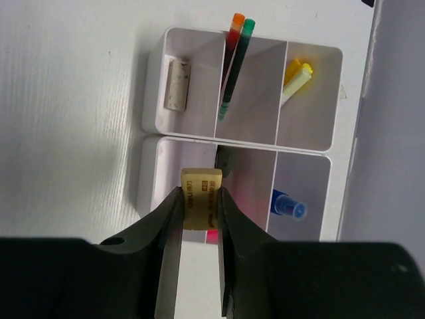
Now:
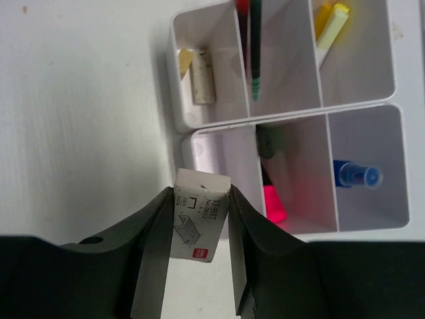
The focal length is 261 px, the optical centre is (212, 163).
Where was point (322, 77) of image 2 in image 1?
[280, 117]
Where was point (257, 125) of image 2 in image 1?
[218, 146]
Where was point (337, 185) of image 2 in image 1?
[271, 211]
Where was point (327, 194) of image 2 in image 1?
[261, 217]
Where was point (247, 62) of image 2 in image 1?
[223, 86]
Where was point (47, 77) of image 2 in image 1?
[19, 38]
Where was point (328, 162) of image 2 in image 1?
[269, 190]
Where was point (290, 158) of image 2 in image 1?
[238, 179]
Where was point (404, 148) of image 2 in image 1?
[327, 193]
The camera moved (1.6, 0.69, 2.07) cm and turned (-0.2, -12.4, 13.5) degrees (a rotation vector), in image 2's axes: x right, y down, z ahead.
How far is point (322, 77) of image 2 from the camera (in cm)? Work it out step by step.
In image 1: (280, 117)
Lens distortion: small
Without the rotation = (280, 117) rotated by (0.2, 12.4, -13.5) degrees = (330, 90)
Disparity in y = 90 - 77 = 13 px
Pixels from centre = 90 - 163 = -73 px
Depth = (focal length * move down - pixels from centre * move ahead) / disparity = (261 * 0.69 - (-73) * 2.07) / 13 = (180.09 - (-151.11)) / 13 = 331.2 / 13 = 25.5 cm
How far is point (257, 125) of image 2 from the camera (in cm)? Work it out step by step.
In image 1: (218, 146)
Lens distortion: small
Without the rotation = (218, 146) rotated by (0.2, 12.4, -13.5) degrees = (271, 137)
Disparity in x = 271 - 257 = 14 px
Pixels from centre = 271 - 212 = 59 px
Depth = (focal length * move right - pixels from centre * move ahead) / disparity = (261 * 1.6 - 59 * 2.07) / 14 = (417.6 - 122.13) / 14 = 295.47 / 14 = 21.1 cm
